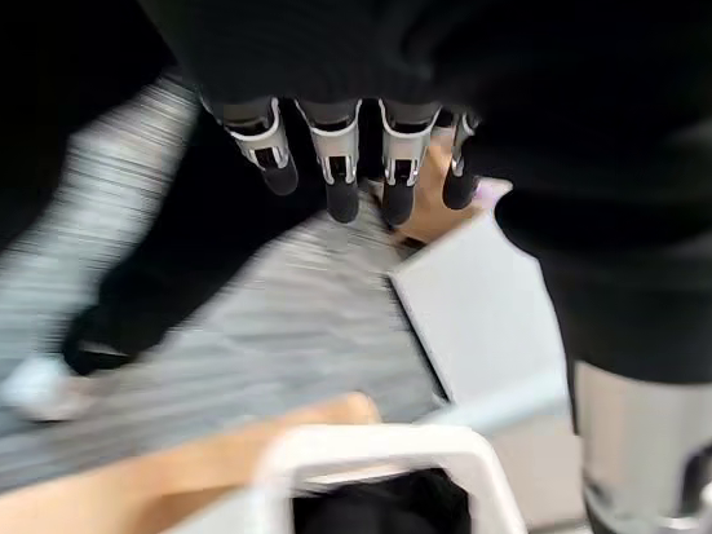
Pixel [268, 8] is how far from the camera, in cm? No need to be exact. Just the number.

6

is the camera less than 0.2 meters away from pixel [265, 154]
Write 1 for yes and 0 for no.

1

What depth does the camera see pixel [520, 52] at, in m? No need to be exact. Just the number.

0.05

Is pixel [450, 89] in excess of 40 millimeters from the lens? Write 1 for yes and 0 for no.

1

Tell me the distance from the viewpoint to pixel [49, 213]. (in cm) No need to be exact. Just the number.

31

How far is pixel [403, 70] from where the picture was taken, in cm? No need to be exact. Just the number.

6

